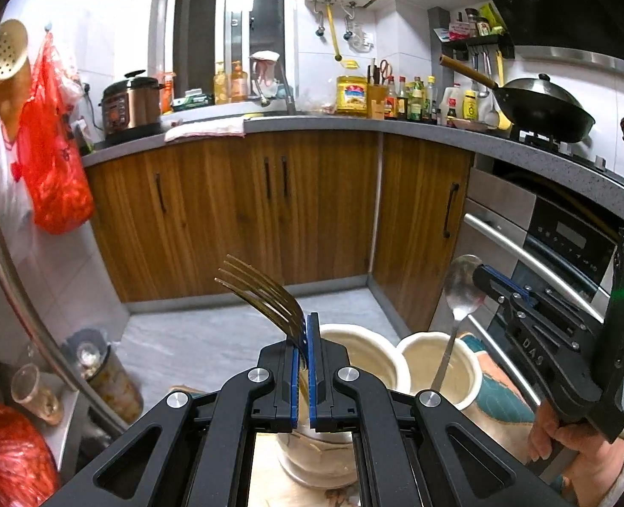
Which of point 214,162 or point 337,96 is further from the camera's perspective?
point 337,96

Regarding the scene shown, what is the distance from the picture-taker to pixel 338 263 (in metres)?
1.154

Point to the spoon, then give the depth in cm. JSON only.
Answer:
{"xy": [462, 284], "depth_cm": 19.7}

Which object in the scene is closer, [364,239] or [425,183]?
[425,183]

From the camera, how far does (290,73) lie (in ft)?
4.175

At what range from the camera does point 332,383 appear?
7.6 centimetres

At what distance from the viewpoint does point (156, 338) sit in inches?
37.35

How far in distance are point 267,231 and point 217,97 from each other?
0.848m

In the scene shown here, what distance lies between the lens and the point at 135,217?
32.83 inches

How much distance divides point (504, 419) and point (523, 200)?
1.287 ft

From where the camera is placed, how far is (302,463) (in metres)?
0.144

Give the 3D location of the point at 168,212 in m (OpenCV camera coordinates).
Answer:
(-0.531, -0.154, 0.865)

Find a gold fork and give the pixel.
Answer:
[258,286]

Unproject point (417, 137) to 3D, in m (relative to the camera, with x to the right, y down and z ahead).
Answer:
(0.319, -0.351, 0.695)

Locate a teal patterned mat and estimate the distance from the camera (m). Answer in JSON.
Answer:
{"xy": [501, 391], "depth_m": 0.243}

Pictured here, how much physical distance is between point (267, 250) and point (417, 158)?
0.655 m

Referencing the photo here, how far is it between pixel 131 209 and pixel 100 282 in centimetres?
34.9

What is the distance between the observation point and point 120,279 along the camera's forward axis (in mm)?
936

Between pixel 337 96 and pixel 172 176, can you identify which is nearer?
pixel 172 176

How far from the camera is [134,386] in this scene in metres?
0.663
